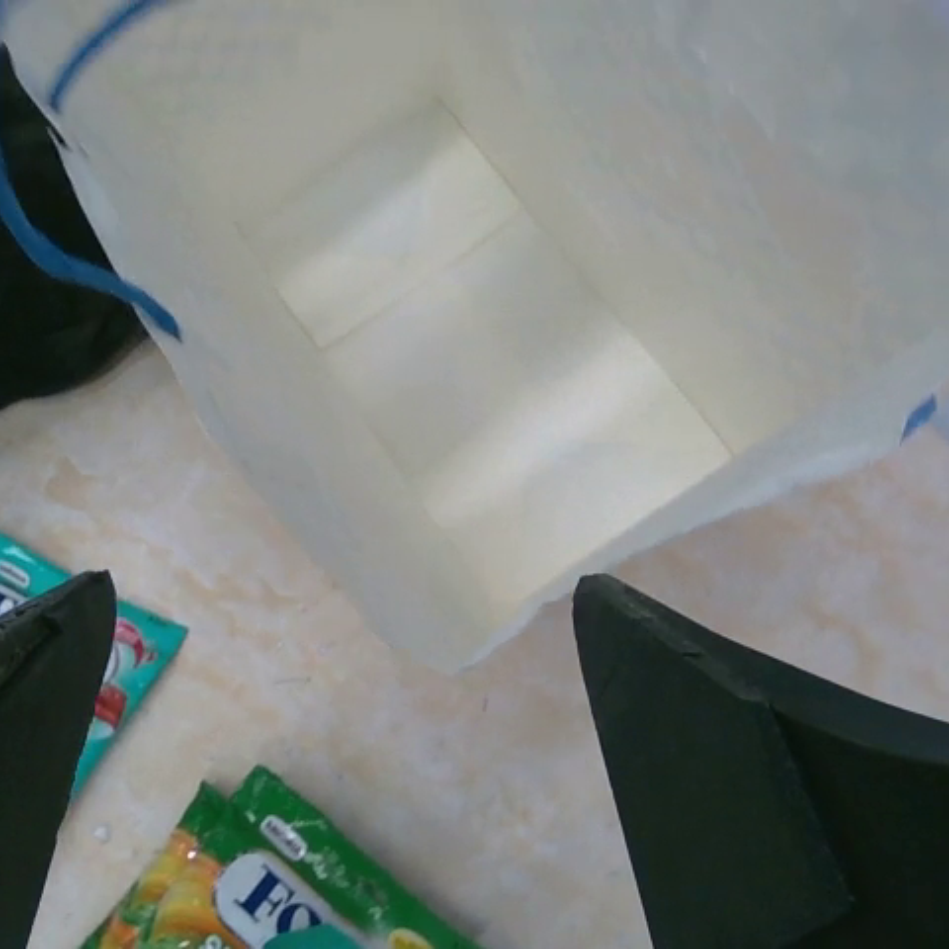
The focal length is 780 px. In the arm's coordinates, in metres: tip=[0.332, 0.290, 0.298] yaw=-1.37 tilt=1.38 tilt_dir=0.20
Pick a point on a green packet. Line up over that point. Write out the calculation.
Green packet: pixel (265, 870)
Spot straight below the gripper: (348, 785)
Error right in the image ≈ -0.035 m
Error up in the image ≈ -0.042 m
Image right, in the arm's axes = (cos(yaw), sin(yaw)) = (cos(-1.37), sin(-1.37)) = (0.199, -0.980)
Image up, in the arm's axes = (-sin(yaw), cos(yaw)) = (0.980, 0.199)
Move = error right · image right + error up · image up = -0.035 · (0.199, -0.980) + (-0.042) · (0.980, 0.199) = (-0.048, 0.026) m
New position = tip + move = (0.332, 0.290) + (-0.048, 0.026) = (0.284, 0.316) m
Distance to move = √((-0.048)² + 0.026²) = 0.055 m
Already lined up (within 0.02 m)? 0.055 ≥ 0.02, so no
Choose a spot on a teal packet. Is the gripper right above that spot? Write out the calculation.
Teal packet: pixel (0, 574)
Spot straight below the gripper: (348, 785)
Error right in the image ≈ -0.198 m
Error up in the image ≈ 0.110 m
Image right, in the arm's axes = (cos(yaw), sin(yaw)) = (cos(-1.37), sin(-1.37)) = (0.199, -0.980)
Image up, in the arm's axes = (-sin(yaw), cos(yaw)) = (0.980, 0.199)
Move = error right · image right + error up · image up = -0.198 · (0.199, -0.980) + 0.110 · (0.980, 0.199) = (0.068, 0.216) m
New position = tip + move = (0.332, 0.290) + (0.068, 0.216) = (0.400, 0.506) m
Distance to move = √(0.068² + 0.216²) = 0.226 m
Lined up (within 0.02 m)? 0.226 ≥ 0.02, so no
